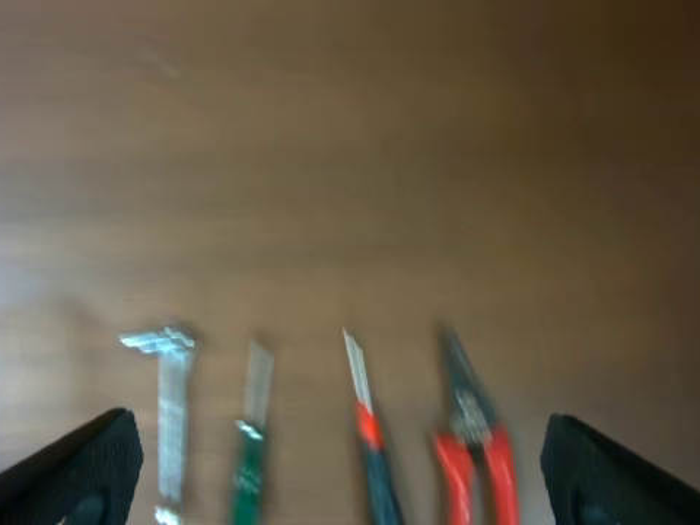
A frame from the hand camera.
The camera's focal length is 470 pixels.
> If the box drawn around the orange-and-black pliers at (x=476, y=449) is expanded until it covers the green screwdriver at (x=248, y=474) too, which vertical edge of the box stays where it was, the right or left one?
Right.
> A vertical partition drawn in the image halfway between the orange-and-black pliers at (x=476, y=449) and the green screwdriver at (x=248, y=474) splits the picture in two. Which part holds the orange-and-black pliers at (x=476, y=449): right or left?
Right.
